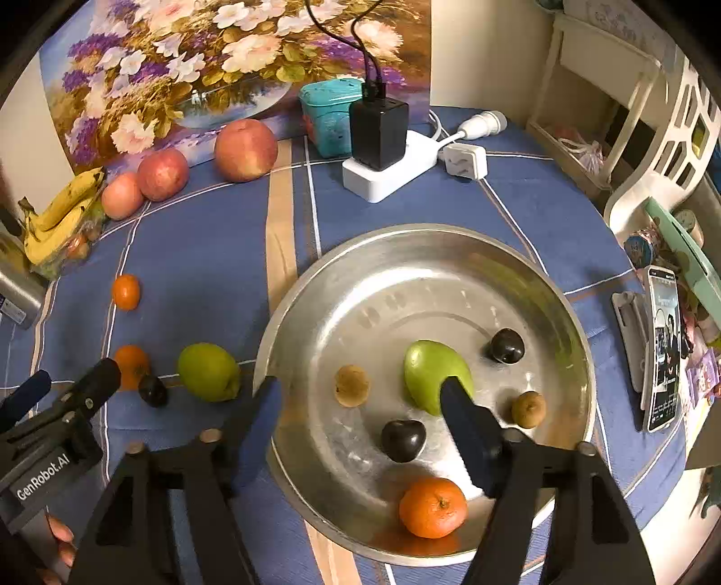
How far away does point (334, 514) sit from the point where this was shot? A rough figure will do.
0.12 meters
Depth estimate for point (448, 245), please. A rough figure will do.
0.20 meters
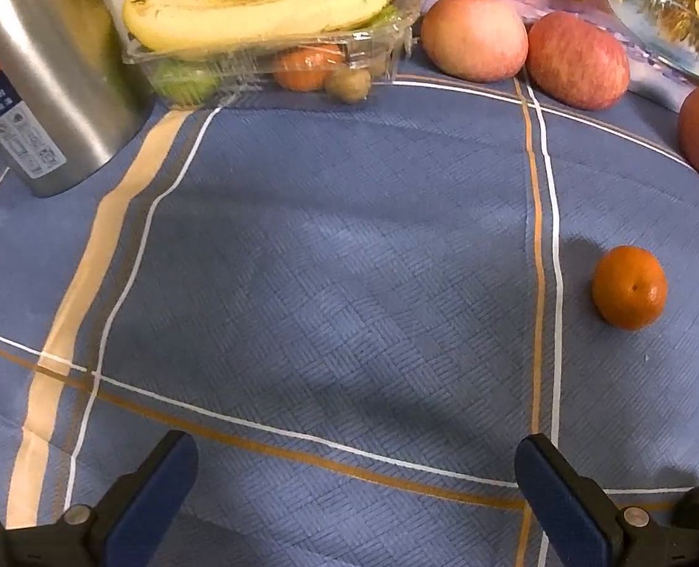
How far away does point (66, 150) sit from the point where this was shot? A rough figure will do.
0.19 meters
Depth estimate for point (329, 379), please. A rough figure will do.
0.14 meters
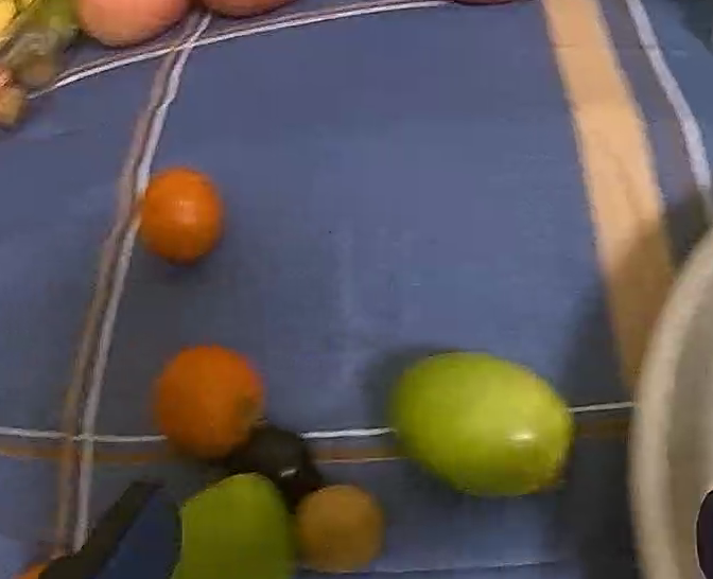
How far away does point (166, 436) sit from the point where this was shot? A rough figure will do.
0.20 meters
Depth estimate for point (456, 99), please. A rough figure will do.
0.27 meters
